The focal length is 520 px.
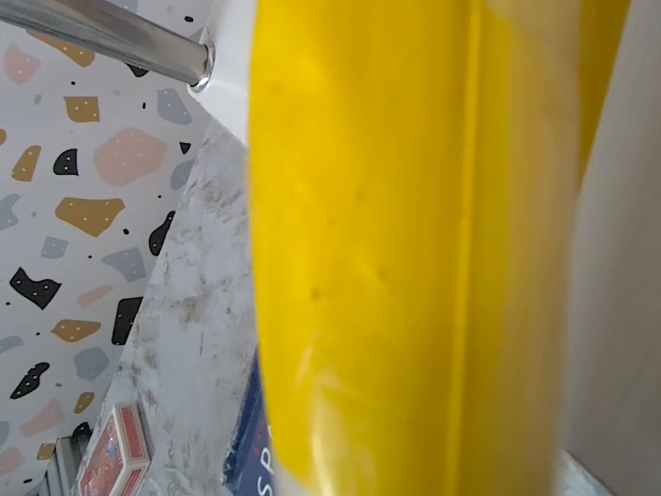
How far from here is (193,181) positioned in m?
0.48

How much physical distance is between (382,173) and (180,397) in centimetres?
41.9

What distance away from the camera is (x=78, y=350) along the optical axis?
1.998 ft

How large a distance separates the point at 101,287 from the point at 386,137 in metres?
0.58

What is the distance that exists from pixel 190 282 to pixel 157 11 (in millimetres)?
234

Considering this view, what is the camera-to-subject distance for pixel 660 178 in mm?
115

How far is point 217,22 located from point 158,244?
0.31 meters

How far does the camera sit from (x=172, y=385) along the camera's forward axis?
452 millimetres

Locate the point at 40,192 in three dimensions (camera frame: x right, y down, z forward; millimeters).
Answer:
(-257, -51, 516)

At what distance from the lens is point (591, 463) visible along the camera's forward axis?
0.12 metres

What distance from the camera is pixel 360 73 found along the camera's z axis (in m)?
0.05

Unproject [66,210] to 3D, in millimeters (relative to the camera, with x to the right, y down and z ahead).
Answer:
(-242, -37, 534)

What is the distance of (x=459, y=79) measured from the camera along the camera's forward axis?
0.165 ft

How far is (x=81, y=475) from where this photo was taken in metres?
0.57

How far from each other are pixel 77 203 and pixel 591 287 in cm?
51.0

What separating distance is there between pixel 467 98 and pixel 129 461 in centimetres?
47.1

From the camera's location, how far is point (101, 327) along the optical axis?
0.61 meters

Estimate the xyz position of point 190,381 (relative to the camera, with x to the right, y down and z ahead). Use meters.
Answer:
(-0.102, 0.093, 0.430)
